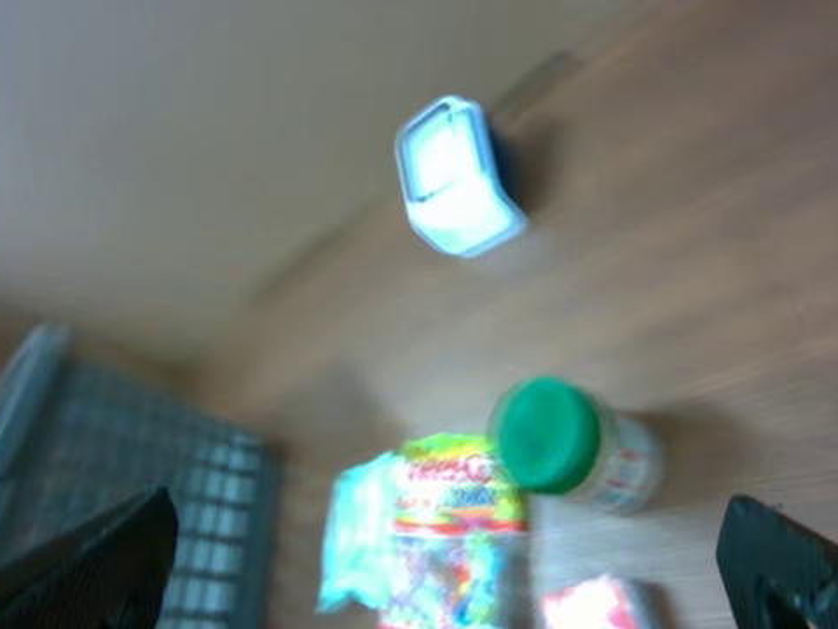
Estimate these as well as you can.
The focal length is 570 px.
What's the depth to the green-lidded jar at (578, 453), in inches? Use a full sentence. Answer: From the lens, the green-lidded jar at (578, 453) is about 11.7 inches away.
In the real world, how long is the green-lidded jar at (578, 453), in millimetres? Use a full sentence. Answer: Lengthwise, the green-lidded jar at (578, 453) comes in at around 107 millimetres.
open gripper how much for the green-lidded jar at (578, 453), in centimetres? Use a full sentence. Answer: A gripper closing on the green-lidded jar at (578, 453) needs an opening of about 5.6 centimetres.
